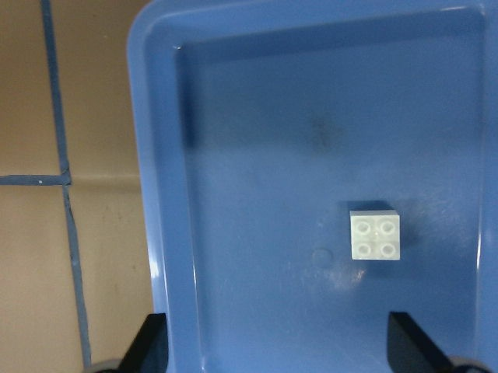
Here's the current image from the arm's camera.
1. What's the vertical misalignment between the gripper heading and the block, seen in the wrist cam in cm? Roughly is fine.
up 2 cm
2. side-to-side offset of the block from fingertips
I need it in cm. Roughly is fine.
right 7 cm
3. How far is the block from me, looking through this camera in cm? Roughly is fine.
about 25 cm
